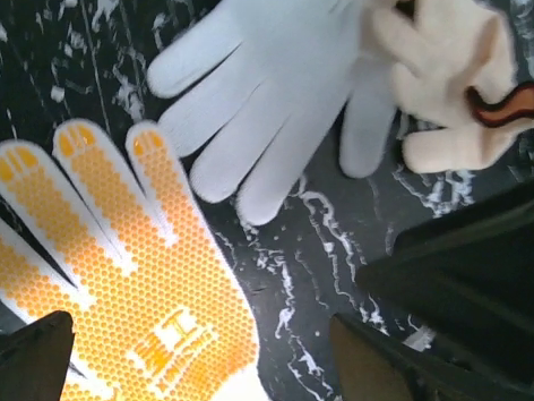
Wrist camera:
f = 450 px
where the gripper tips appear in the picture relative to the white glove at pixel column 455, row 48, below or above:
below
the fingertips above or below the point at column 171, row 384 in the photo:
above
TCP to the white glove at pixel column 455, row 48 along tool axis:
0.254 meters
